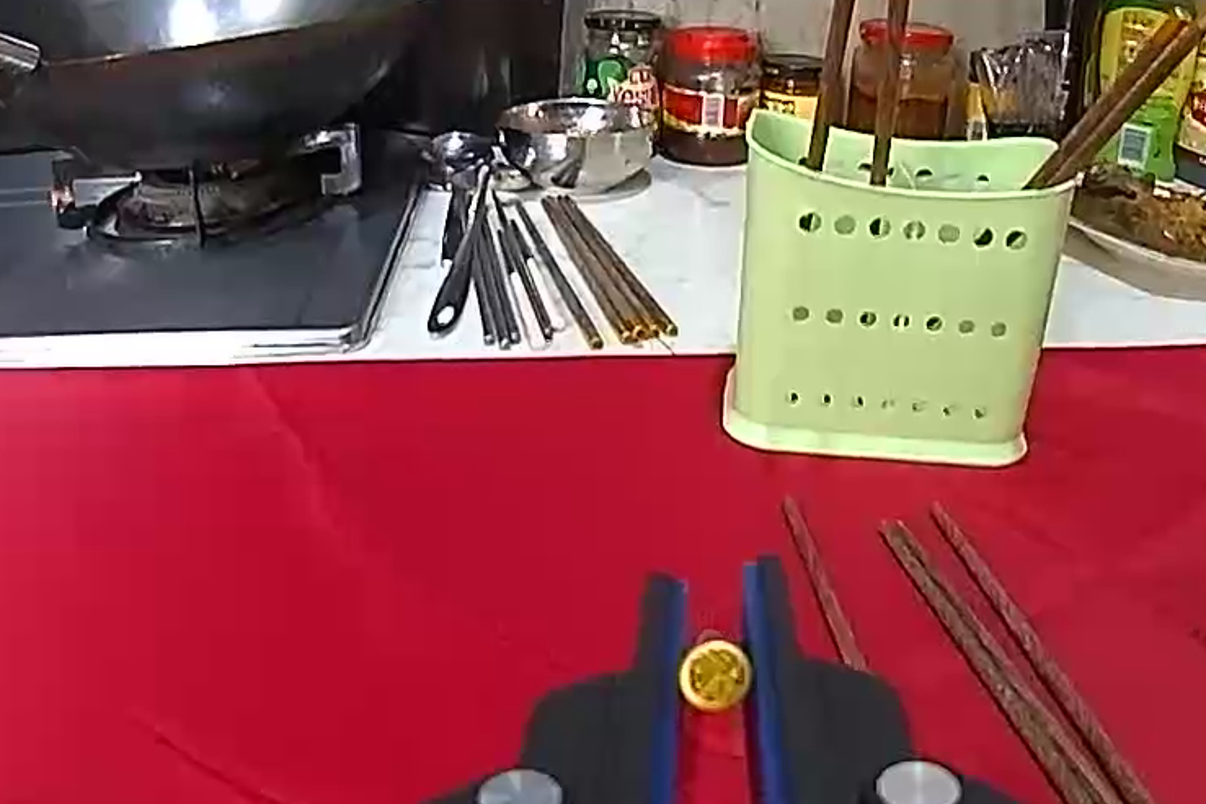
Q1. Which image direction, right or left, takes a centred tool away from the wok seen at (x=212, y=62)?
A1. right

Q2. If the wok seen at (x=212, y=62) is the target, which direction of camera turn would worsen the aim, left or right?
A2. right

